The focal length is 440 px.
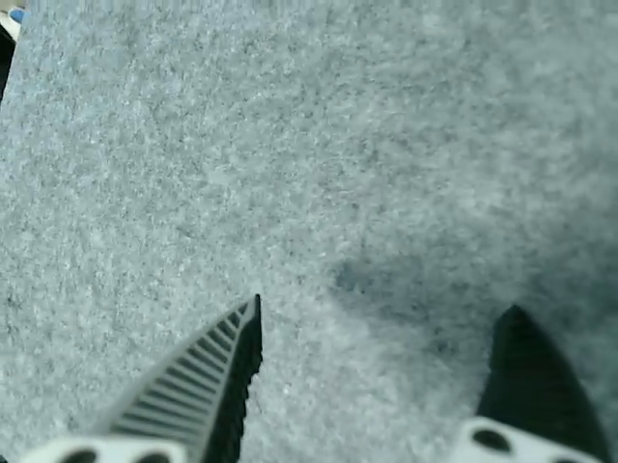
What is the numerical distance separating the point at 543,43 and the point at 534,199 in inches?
1.60

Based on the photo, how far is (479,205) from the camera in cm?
13.0

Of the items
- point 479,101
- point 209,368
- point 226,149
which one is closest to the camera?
point 209,368

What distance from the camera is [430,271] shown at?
13.9cm

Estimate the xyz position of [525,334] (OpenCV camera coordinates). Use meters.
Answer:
(0.052, 0.024, 0.101)

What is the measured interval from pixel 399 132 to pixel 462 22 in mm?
35

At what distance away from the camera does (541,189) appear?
119 mm

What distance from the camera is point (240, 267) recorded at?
176mm

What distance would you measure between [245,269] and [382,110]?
3.13 inches

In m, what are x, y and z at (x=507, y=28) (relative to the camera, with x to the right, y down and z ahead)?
(0.056, -0.054, 0.119)

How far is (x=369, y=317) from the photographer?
0.148m

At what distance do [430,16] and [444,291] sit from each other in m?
0.083

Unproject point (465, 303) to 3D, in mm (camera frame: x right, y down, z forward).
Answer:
(50, 23, 132)

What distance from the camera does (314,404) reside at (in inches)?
6.06

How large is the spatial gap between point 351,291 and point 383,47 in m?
0.081

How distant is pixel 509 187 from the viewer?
0.408ft

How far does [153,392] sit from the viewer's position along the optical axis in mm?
88

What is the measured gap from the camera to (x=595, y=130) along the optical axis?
10.9 cm

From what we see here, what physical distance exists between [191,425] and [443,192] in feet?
0.319

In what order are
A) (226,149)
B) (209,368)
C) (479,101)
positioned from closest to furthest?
1. (209,368)
2. (479,101)
3. (226,149)

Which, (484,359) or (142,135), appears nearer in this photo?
(484,359)

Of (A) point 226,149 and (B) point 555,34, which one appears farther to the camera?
(A) point 226,149

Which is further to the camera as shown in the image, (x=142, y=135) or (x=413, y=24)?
(x=142, y=135)
